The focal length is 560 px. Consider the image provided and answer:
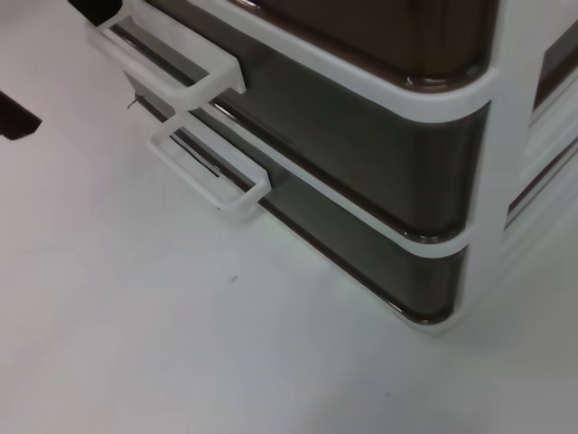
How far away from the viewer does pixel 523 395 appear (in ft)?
1.053

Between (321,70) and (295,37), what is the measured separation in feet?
0.047

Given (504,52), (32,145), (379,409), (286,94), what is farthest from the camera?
(32,145)

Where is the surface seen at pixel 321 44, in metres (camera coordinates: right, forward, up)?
(0.016, 0.191, 0.057)

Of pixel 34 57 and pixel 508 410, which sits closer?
pixel 508 410

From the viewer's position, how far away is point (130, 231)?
1.306 feet

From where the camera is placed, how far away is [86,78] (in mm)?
487

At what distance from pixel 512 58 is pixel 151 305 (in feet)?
0.902

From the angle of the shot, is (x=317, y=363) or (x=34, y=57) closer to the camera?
(x=317, y=363)

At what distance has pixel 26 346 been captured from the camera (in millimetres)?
375

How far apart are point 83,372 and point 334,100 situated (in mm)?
252

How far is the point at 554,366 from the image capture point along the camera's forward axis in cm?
32.4

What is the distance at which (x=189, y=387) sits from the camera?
349mm

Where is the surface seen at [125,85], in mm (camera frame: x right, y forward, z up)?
(-124, 470, 106)

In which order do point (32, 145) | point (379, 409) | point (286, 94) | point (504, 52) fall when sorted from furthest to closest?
point (32, 145)
point (379, 409)
point (286, 94)
point (504, 52)

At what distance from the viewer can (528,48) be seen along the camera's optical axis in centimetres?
17.8

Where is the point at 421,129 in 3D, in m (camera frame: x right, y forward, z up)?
(0.049, 0.188, 0.028)

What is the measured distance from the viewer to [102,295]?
0.381 metres

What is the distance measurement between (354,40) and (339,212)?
128mm

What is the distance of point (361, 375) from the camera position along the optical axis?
0.337 meters

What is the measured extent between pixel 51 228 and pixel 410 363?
265 millimetres

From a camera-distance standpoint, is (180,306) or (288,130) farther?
(180,306)

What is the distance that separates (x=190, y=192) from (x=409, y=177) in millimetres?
218
